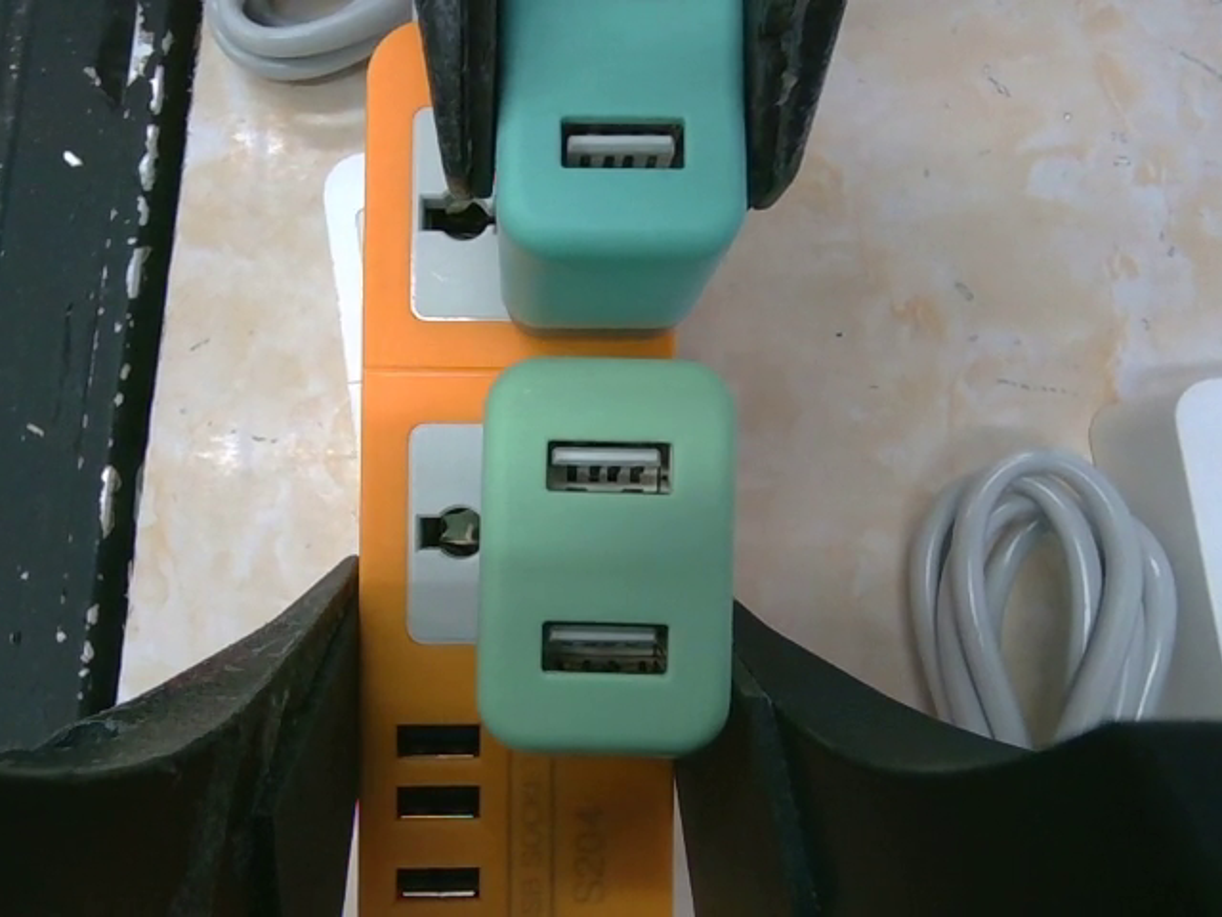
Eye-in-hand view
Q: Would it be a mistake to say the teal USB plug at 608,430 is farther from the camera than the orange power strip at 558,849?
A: yes
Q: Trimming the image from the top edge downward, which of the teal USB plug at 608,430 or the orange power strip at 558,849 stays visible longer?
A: the orange power strip
